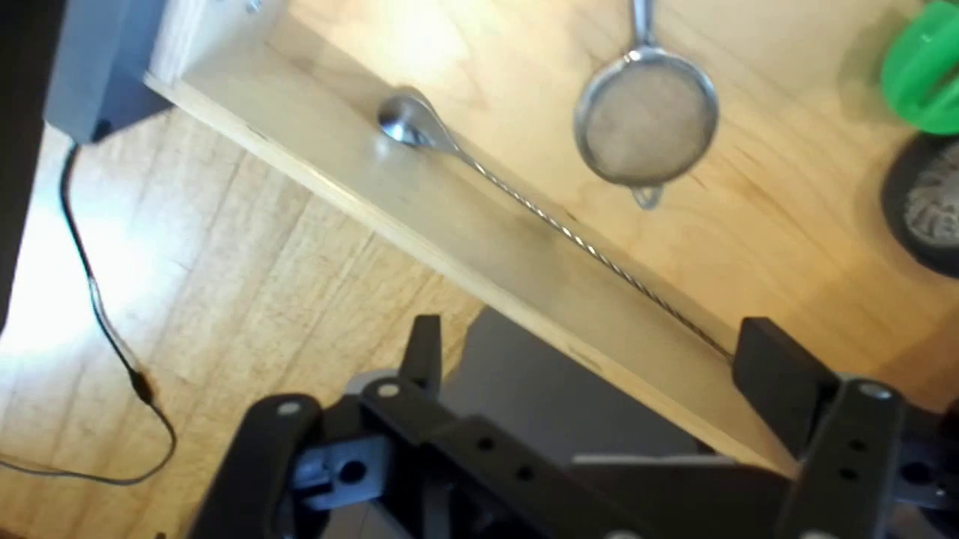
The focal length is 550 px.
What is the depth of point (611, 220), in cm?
34.1
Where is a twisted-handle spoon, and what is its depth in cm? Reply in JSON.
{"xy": [554, 221], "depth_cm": 34.3}
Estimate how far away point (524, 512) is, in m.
0.07
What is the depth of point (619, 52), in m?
0.29
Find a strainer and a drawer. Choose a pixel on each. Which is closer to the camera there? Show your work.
Strainer: at (647, 120), depth ≈ 30.5 cm
Drawer: at (450, 263), depth ≈ 26.7 cm
Compare the depths: 26.7 < 30.5
Closer: drawer
